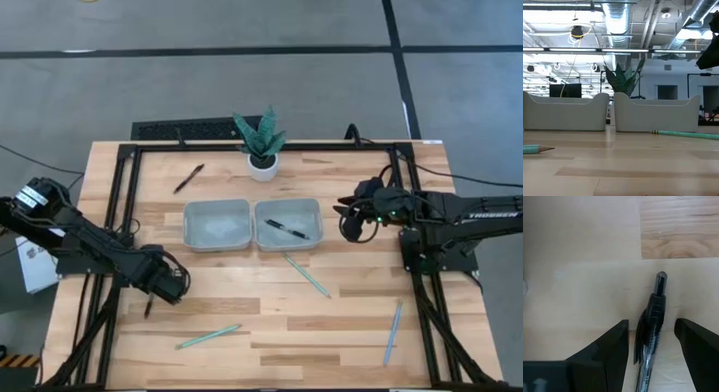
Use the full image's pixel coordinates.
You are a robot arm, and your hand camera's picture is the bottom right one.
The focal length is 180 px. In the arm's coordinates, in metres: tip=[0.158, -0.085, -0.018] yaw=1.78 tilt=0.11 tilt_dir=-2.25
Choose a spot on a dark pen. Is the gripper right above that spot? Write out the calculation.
Dark pen: at (649, 338)
Going straight down, the gripper lands at: (653, 326)
Gap right in the image: about -0.003 m
Gap up in the image: about -0.004 m
Image right, in the arm's axes = (cos(yaw), sin(yaw)) = (cos(1.78), sin(1.78)) = (-0.208, 0.978)
Image up, in the arm's axes = (-sin(yaw), cos(yaw)) = (-0.978, -0.208)
Move = gap right * image right + gap up * image up = -0.003 * (-0.208, 0.978) + (-0.004) * (-0.978, -0.208) = (0.005, -0.002) m
New position = tip + move = (0.158, -0.085) + (0.005, -0.002) = (0.163, -0.087) m
Distance to move = sqrt(0.005^2 + (-0.002)^2) = 0.005 m
Lined up (within 0.02 m)? 0.005 < 0.02, so yes
